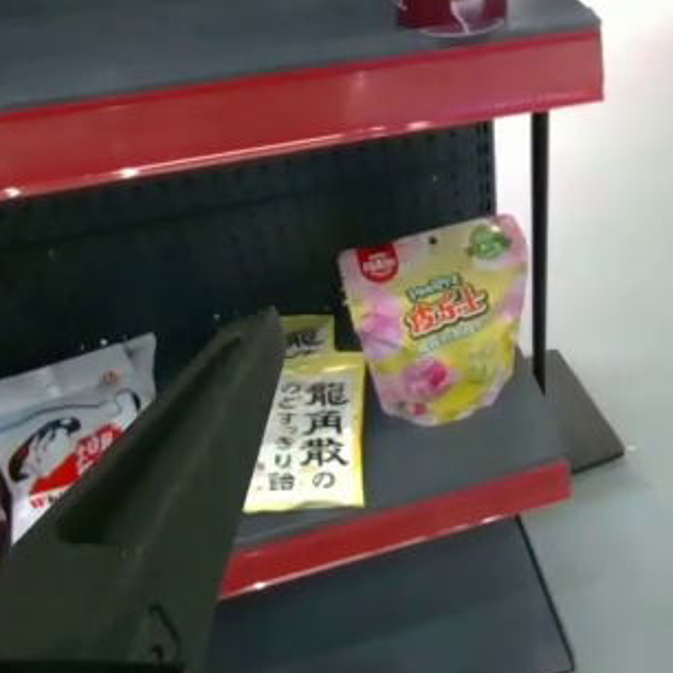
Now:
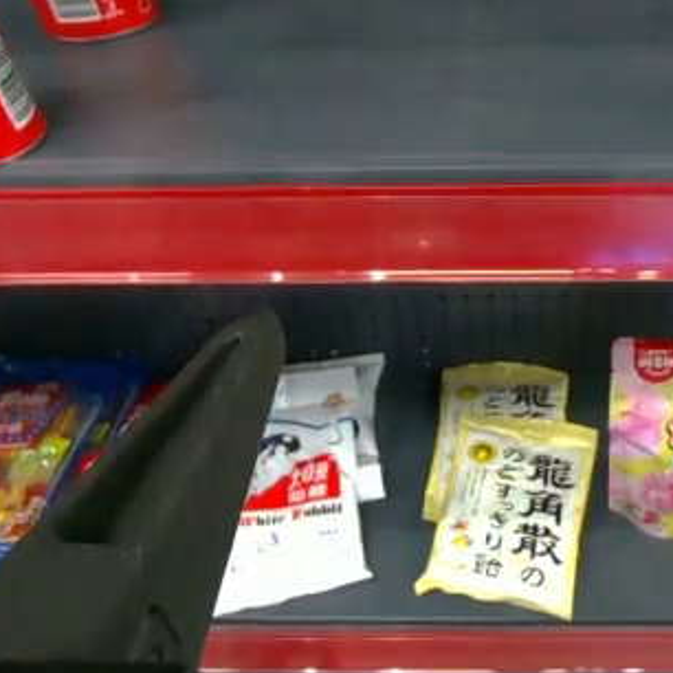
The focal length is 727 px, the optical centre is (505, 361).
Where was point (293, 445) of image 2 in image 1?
[73, 425]
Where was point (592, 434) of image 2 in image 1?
[359, 356]
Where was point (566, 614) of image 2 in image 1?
[359, 503]
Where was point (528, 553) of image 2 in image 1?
[316, 462]
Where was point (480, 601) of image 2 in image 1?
[280, 512]
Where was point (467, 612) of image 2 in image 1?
[271, 525]
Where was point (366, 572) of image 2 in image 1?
hidden
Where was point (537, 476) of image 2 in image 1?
[315, 400]
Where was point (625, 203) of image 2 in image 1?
[254, 92]
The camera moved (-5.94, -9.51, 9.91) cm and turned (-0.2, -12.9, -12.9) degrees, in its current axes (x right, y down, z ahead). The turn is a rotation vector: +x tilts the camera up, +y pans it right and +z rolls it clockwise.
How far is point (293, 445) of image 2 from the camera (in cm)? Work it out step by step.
Same point in image 1: (73, 425)
Lens distortion: small
Without the rotation = (73, 425) rotated by (0.2, 12.9, 12.9) degrees = (268, 345)
Disparity in y = 345 − 445 = -100 px
Pixels from centre = 345 − 361 = -16 px
Depth = (focal length × move down − pixels from centre × move ahead) ÷ disparity = (727 × (-9.51) − (-16) × 9.91) ÷ (-100) = (-6913.77 − (-158.56)) ÷ (-100) = -6755.21 ÷ (-100) = 67.6 cm
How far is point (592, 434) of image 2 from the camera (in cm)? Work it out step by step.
Same point in image 1: (359, 356)
Lens distortion: small
Without the rotation = (359, 356) rotated by (0.2, 12.9, 12.9) degrees = (528, 340)
Disparity in y = 340 − 434 = -94 px
Pixels from centre = 340 − 361 = -21 px
Depth = (focal length × move down − pixels from centre × move ahead) ÷ disparity = (727 × (-9.51) − (-21) × 9.91) ÷ (-94) = (-6913.77 − (-208.11)) ÷ (-94) = -6705.66 ÷ (-94) = 71.3 cm
